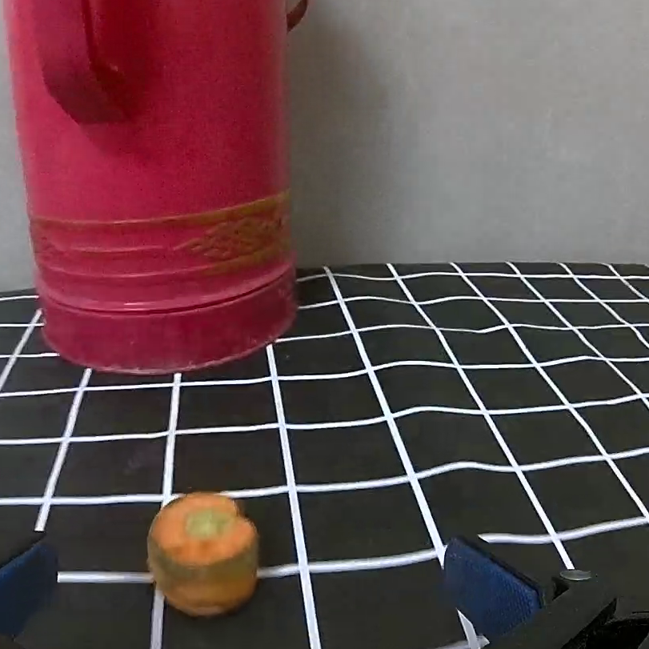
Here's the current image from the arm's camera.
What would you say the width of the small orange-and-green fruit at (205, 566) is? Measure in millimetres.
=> About 33 mm
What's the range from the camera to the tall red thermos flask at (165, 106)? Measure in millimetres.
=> About 226 mm
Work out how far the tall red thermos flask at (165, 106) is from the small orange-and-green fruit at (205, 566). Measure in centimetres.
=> About 18.1 cm
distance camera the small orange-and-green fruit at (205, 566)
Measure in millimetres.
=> About 163 mm
